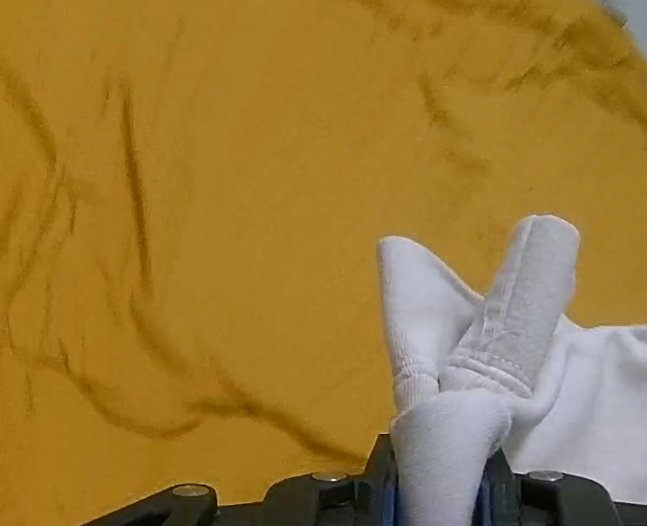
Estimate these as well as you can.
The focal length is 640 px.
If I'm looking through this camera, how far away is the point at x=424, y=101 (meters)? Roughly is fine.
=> Estimated at 0.65 m.
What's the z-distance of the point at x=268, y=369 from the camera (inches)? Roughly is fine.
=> About 12 in from the camera.
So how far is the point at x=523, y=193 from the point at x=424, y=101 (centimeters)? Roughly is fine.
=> I get 15 cm.
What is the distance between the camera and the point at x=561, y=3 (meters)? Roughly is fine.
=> 1.23 m, roughly.
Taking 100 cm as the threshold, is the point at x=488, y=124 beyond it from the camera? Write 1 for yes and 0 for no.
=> 0
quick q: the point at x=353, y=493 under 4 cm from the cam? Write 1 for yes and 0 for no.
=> 0
